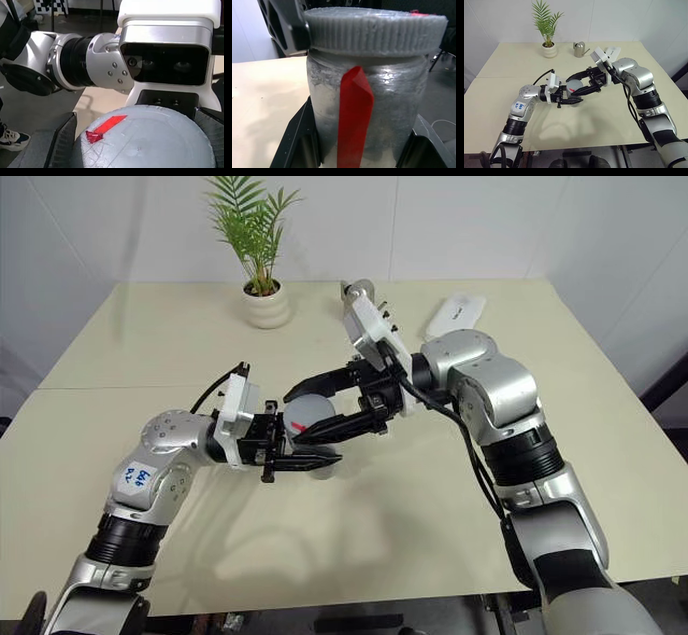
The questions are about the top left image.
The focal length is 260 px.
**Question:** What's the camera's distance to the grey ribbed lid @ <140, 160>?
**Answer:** 75 mm

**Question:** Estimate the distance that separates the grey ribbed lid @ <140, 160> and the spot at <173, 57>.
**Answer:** 59 mm

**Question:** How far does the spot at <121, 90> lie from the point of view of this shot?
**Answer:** 264 mm

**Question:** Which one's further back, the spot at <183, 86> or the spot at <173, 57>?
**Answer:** the spot at <183, 86>

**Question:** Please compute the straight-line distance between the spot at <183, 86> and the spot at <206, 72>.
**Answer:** 18 mm

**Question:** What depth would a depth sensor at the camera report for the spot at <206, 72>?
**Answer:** 125 mm

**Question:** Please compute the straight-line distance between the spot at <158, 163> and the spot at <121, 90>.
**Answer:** 192 mm

